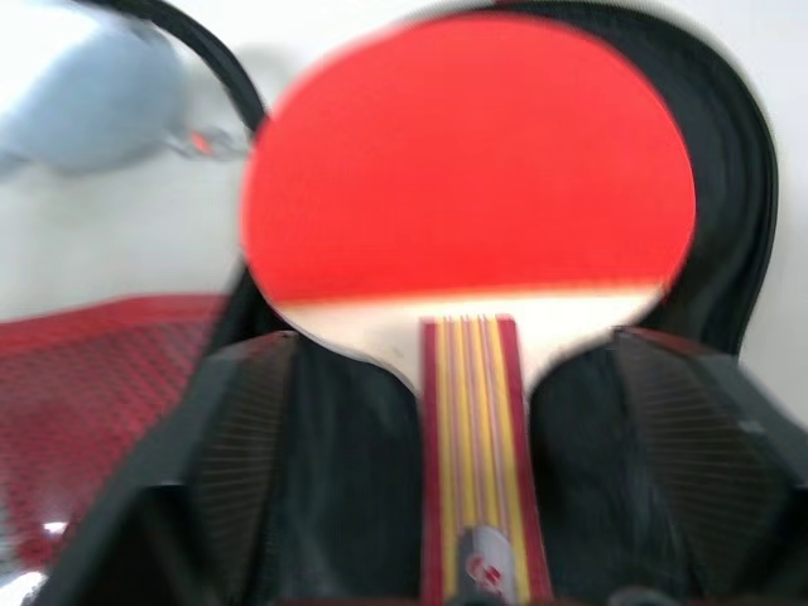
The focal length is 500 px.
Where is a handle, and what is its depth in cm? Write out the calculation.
Pixel: (470, 431)
Opposite edges: (424, 462), (528, 462)
Apparent size = 528 - 424 = 104 px
Real size ≈ 2.5 cm
Distance from the camera = focal length × real size / apparent size = 500 × 2.5 / 104 = 12.0 cm
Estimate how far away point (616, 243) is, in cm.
15.1
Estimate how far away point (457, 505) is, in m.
0.12
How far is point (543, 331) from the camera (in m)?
0.14
